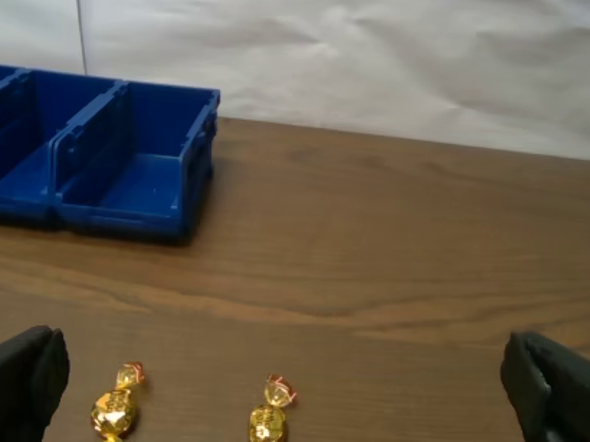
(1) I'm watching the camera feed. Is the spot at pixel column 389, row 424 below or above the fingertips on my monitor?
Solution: Below.
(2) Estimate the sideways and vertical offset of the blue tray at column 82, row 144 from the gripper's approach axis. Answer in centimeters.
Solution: Left: 17.5 centimeters, down: 7.8 centimeters.
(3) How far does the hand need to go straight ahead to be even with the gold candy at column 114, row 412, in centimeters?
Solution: Approximately 8.5 centimeters.
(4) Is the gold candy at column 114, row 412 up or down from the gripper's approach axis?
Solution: Down.
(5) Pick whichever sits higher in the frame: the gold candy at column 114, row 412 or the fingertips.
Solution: The fingertips.
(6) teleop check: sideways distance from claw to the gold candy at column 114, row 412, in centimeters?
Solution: Left: 9.4 centimeters.
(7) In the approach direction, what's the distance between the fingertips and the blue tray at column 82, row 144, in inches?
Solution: Approximately 11.0 inches.
